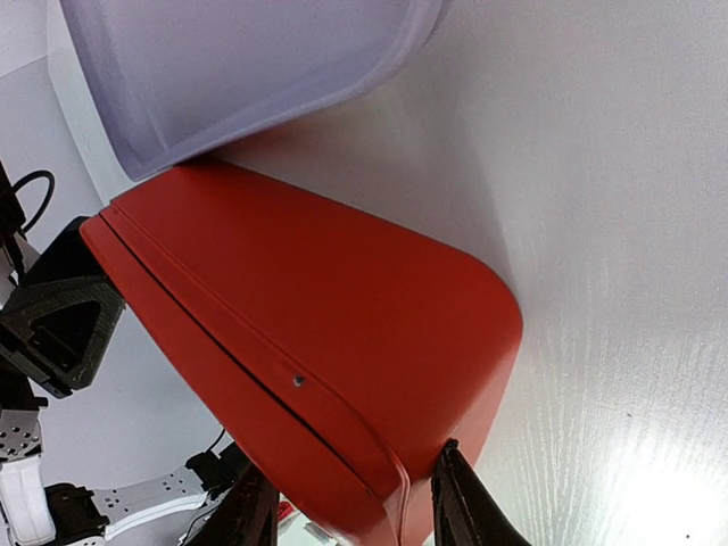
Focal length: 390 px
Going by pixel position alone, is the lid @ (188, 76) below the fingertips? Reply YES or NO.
NO
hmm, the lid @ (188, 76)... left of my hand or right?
Left
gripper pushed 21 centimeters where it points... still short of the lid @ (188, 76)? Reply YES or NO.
NO
